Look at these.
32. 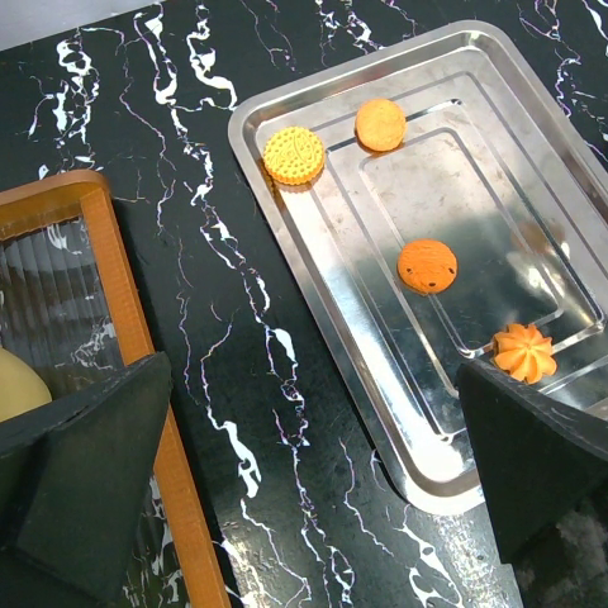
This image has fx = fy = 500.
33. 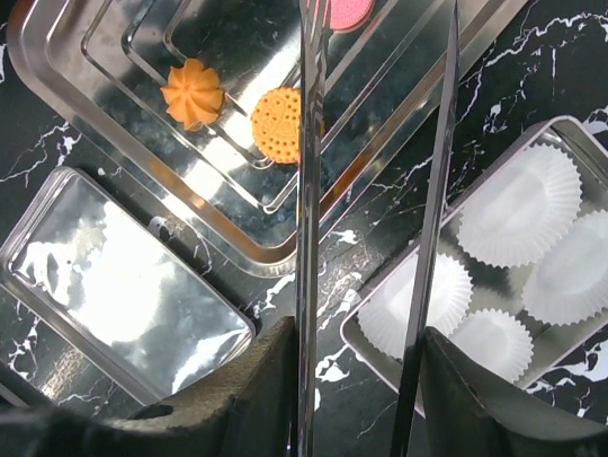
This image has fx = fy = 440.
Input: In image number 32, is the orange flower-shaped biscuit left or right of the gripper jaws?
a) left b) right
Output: b)
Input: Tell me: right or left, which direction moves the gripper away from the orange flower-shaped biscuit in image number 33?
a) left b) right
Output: b)
